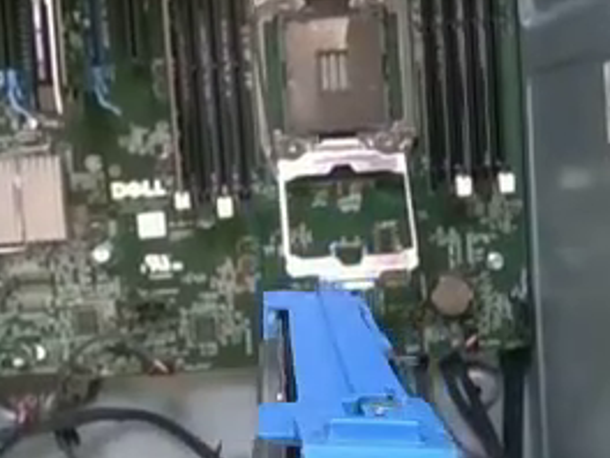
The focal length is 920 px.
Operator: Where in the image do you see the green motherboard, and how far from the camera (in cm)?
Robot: (x=188, y=126), 44.5 cm
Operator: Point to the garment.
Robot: No garment visible
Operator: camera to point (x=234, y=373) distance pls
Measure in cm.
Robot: 47.0
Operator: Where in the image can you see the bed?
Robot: Bed not visible
